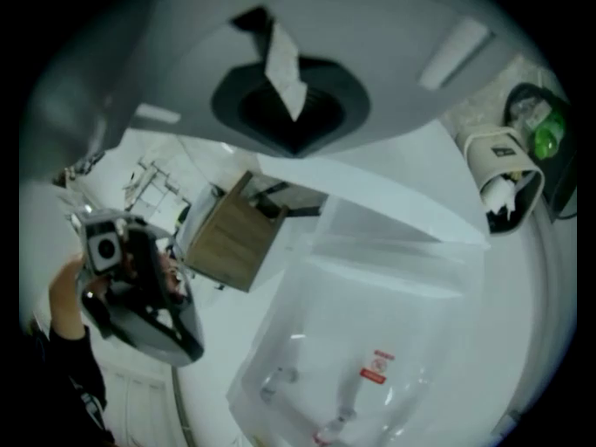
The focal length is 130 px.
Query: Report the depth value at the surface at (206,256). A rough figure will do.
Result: 70 centimetres
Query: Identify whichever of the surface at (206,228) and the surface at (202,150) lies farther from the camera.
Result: the surface at (202,150)
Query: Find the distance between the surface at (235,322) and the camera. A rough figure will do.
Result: 79 centimetres
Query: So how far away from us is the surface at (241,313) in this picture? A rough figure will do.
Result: 81 centimetres
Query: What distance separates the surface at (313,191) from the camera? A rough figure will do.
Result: 83 centimetres
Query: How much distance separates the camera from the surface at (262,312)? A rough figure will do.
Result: 70 centimetres
